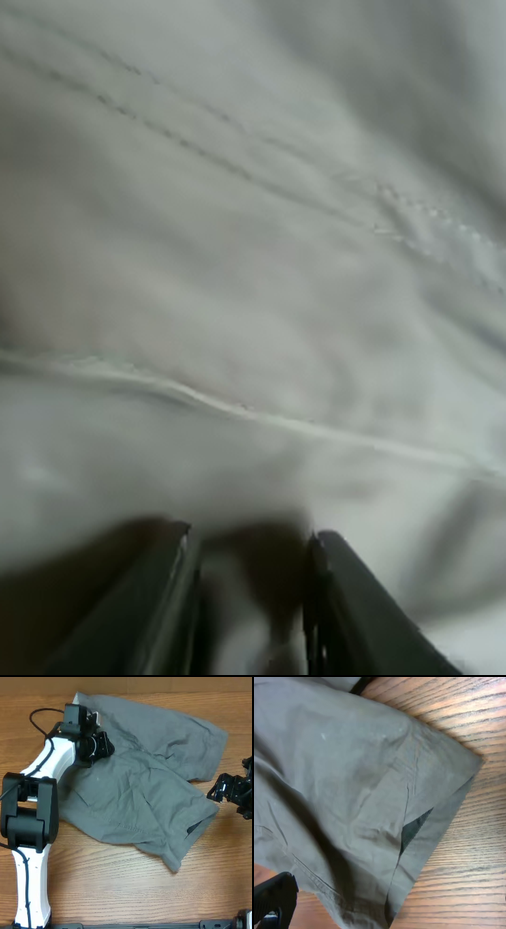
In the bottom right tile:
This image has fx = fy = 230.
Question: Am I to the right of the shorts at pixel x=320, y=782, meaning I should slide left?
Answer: yes

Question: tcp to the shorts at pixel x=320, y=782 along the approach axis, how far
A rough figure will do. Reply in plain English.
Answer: Only counting the approach direction, the shorts at pixel x=320, y=782 is forward of the fingertip plane by 7 inches.

